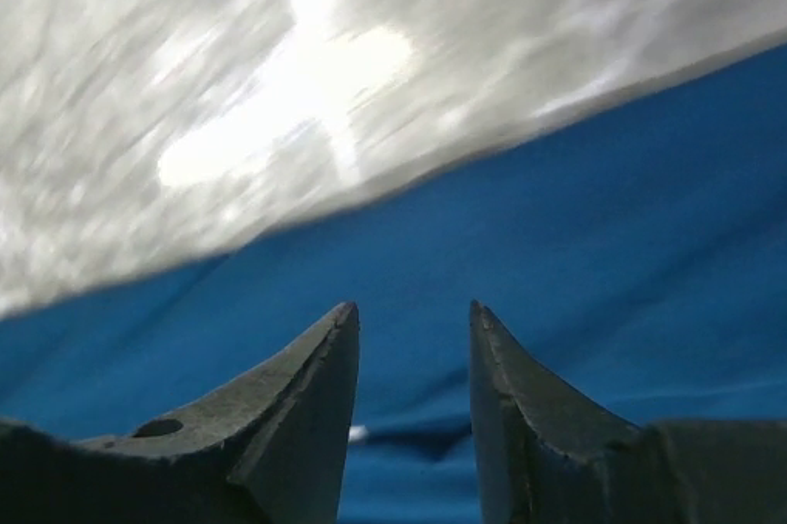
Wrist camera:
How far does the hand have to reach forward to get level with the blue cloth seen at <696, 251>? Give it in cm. ~5.8 cm
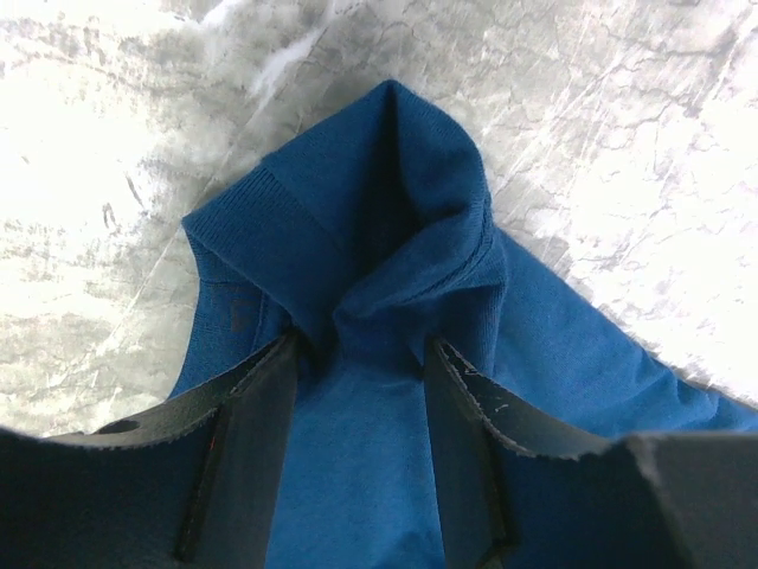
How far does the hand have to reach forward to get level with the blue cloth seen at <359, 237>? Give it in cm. ~1.5 cm
